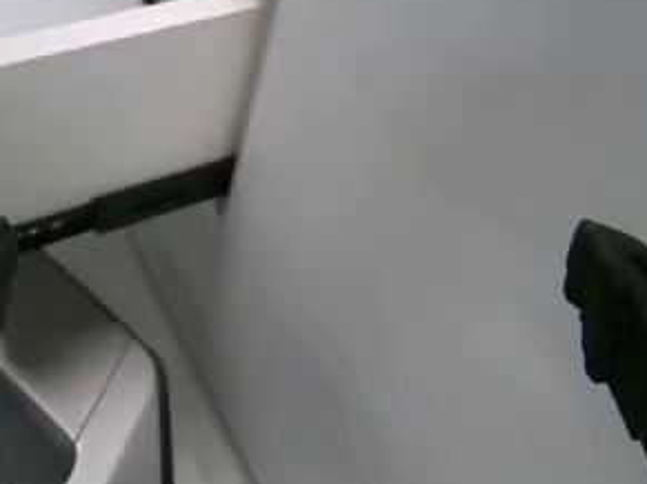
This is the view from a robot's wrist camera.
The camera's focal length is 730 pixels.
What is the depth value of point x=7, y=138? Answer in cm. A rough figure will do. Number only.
32
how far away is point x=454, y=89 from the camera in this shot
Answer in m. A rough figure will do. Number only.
0.27
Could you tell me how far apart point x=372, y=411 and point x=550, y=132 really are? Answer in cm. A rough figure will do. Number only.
21
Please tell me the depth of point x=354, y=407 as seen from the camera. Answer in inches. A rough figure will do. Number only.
16
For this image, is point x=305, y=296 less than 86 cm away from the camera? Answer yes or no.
Yes.
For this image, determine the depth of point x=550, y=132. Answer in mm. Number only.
235
